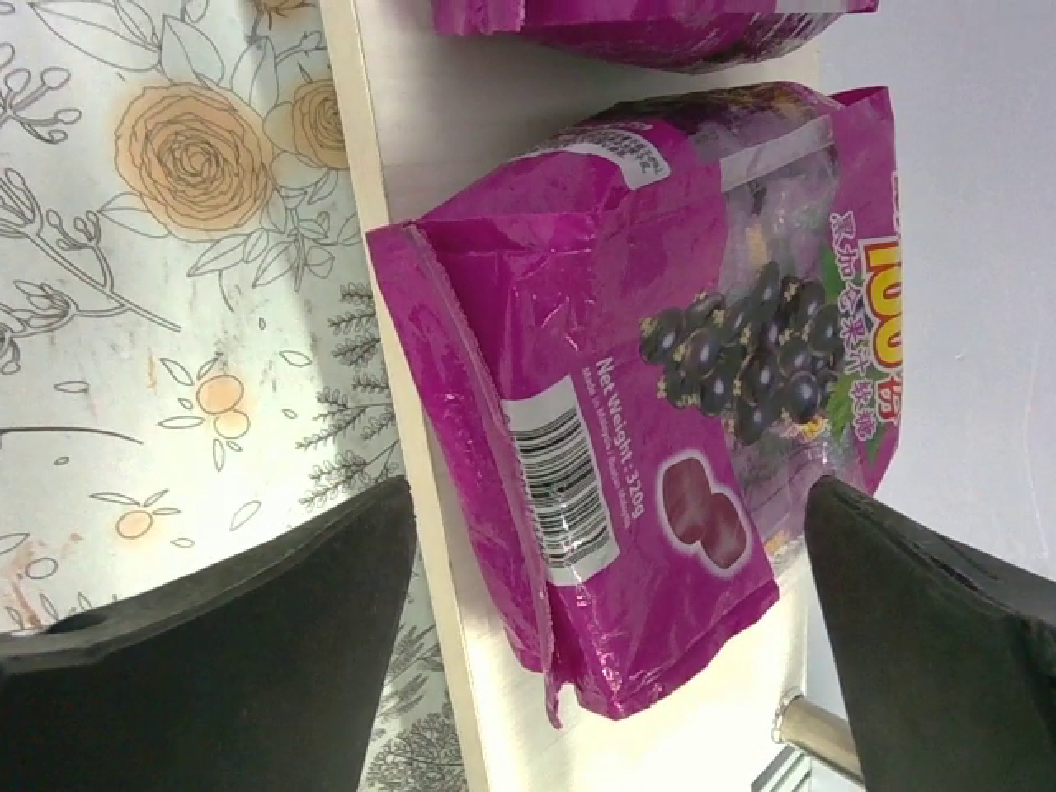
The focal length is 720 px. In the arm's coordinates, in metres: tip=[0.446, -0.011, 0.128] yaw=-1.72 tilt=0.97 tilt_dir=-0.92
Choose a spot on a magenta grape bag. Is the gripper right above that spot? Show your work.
Magenta grape bag: pixel (642, 296)
Where the gripper would land: (595, 487)
Offset right in the picture ≈ 0.011 m
Offset up in the picture ≈ 0.040 m
Picture right, in the arm's axes = (cos(yaw), sin(yaw)) = (cos(-1.72), sin(-1.72)) = (-0.149, -0.989)
Picture up, in the arm's axes = (-sin(yaw), cos(yaw)) = (0.989, -0.149)
Move = offset right * picture right + offset up * picture up = 0.011 * (-0.149, -0.989) + 0.040 * (0.989, -0.149) = (0.038, -0.017) m
New position = tip + move = (0.446, -0.011) + (0.038, -0.017) = (0.484, -0.028) m
Length of the move = sqrt(0.038^2 + (-0.017)^2) = 0.042 m
Lined up (within 0.02 m)? 0.042 >= 0.02, so no
